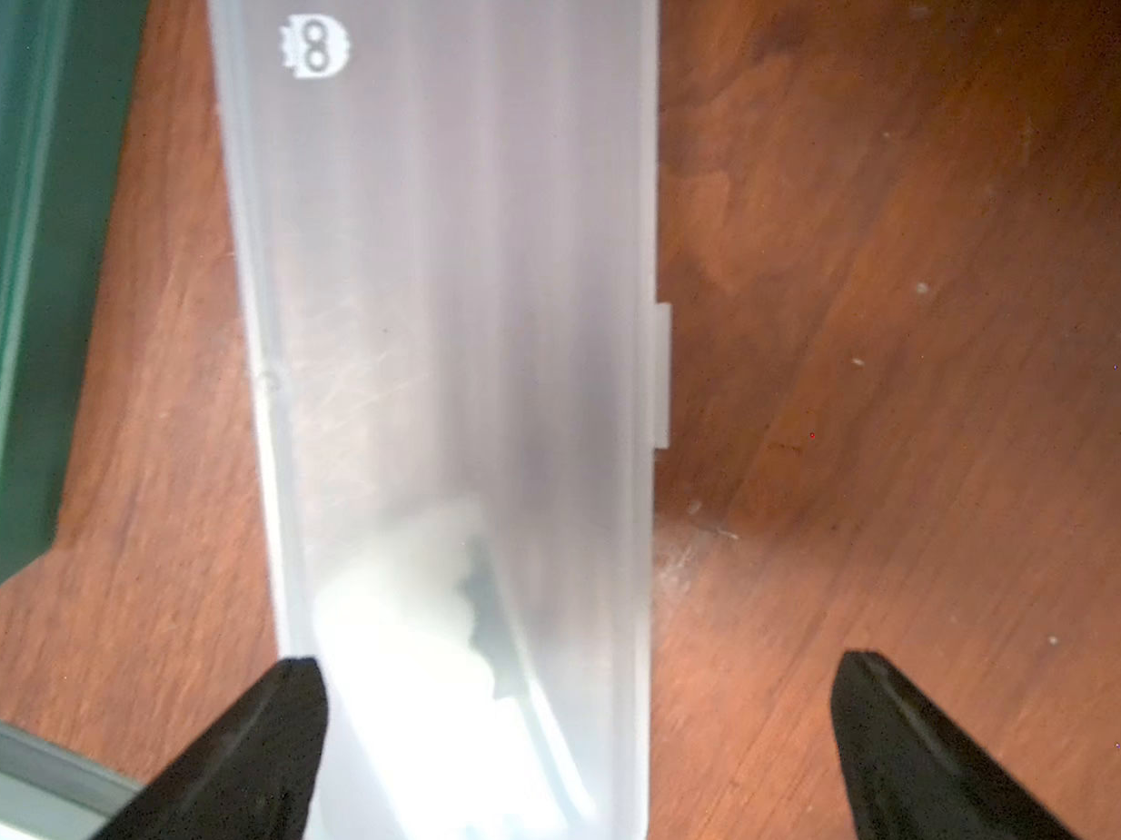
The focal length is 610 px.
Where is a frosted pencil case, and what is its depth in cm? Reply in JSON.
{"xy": [457, 284], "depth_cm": 12.0}
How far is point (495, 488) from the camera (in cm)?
12.8
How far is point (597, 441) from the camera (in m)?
0.127
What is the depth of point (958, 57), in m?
0.114
